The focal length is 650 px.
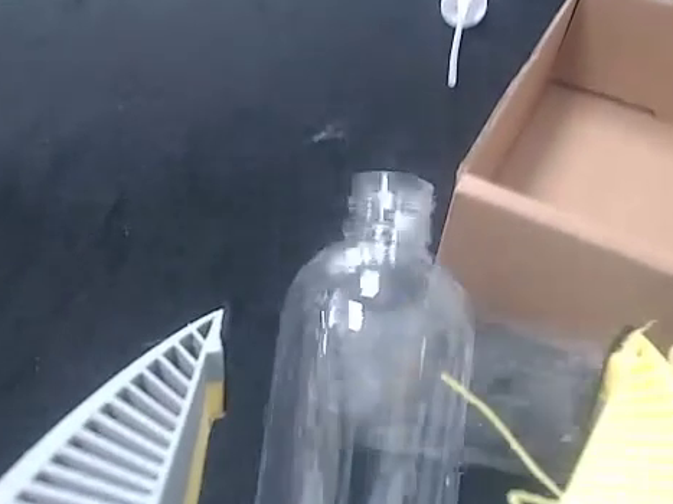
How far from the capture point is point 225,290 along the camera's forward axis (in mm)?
228

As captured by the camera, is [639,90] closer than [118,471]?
No

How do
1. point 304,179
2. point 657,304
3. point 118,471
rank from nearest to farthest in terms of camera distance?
point 118,471 → point 657,304 → point 304,179

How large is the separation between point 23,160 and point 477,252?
7.45 inches

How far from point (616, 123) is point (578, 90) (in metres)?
0.025

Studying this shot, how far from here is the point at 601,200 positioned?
266 mm

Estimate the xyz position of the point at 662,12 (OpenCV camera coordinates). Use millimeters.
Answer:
(131, -97, 268)

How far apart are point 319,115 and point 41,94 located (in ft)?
0.427

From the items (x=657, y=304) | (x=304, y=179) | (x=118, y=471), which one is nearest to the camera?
(x=118, y=471)

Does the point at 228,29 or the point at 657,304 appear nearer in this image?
the point at 657,304

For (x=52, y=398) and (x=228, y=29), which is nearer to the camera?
(x=52, y=398)

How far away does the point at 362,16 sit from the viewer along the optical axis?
0.363 metres

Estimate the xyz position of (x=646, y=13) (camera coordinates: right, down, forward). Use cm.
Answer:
(12.6, -9.7, 27.2)

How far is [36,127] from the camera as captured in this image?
283 millimetres

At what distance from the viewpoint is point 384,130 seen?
29.6 cm

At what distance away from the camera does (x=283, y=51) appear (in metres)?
0.336

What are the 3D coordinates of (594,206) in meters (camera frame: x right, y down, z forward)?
(0.102, -0.018, 0.264)

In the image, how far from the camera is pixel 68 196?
0.255 m

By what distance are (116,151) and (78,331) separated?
9.2 cm

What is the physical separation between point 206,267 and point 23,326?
0.063 metres

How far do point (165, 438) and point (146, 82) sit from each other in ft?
0.815

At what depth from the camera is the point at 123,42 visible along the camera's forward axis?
33.2 centimetres

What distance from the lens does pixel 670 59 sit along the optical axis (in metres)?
0.278
